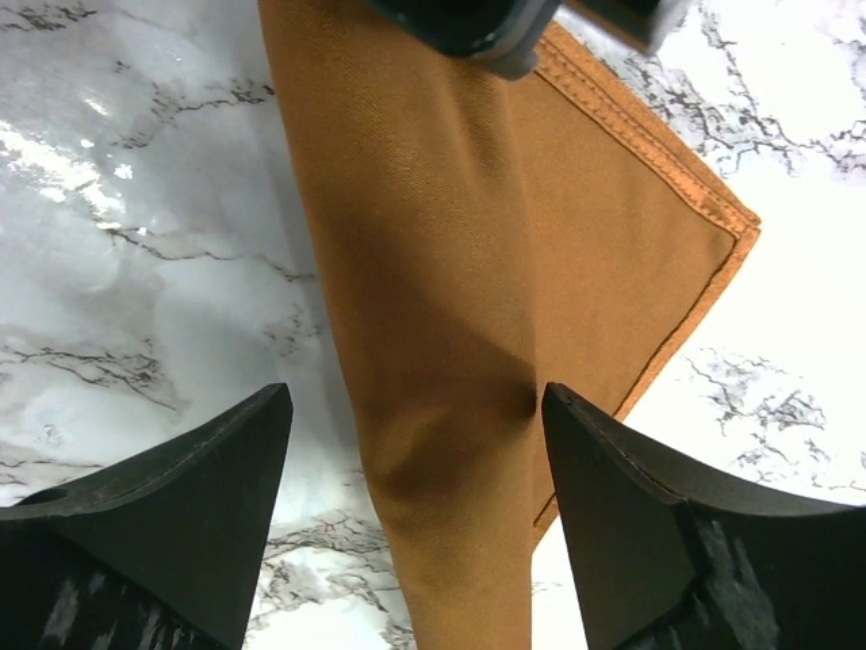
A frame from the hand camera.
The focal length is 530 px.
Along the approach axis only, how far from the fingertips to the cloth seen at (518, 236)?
Approx. 0.025 meters.
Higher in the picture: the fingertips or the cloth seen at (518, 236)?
The cloth seen at (518, 236).
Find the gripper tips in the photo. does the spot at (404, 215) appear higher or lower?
Higher.
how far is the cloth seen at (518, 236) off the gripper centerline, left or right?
0.027 meters right.
